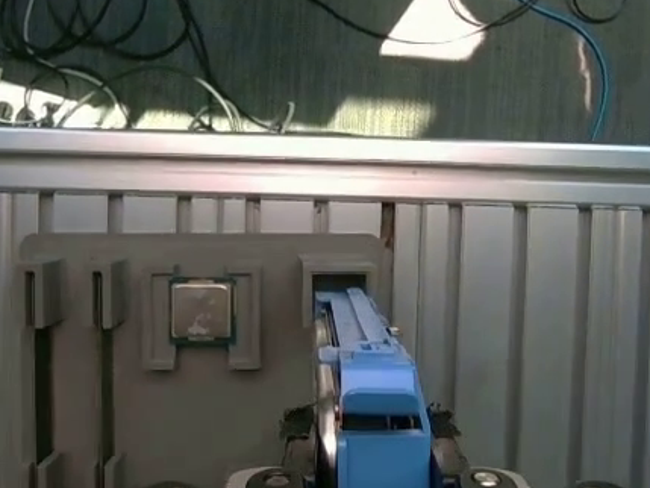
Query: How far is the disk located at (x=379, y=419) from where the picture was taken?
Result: 5.4 inches
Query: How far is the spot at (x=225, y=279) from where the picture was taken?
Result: 13.1 inches
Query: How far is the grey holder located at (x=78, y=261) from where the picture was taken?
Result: 13.3 inches
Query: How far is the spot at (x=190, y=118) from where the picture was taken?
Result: 46.3 inches
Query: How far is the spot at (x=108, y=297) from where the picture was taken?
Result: 12.6 inches
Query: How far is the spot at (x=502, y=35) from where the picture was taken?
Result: 46.5 inches
